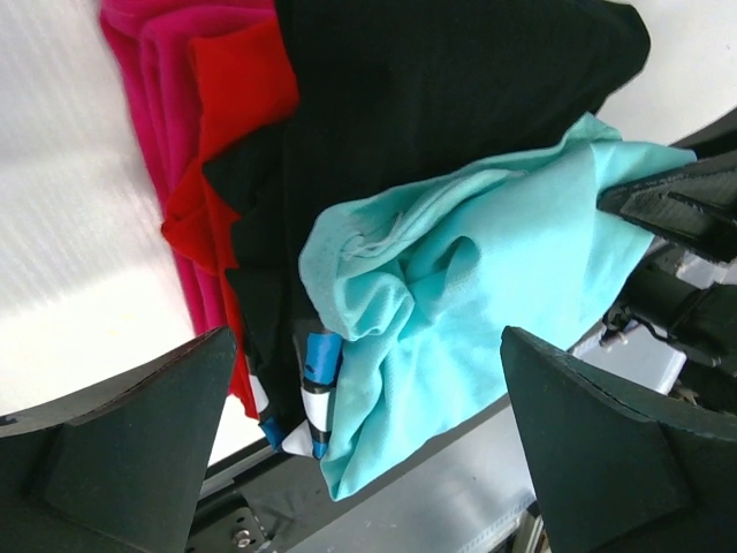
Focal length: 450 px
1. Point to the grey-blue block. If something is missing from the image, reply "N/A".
N/A
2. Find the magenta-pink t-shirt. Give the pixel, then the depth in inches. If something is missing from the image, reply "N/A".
x=144, y=69, 6.4 inches
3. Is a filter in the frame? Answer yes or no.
no
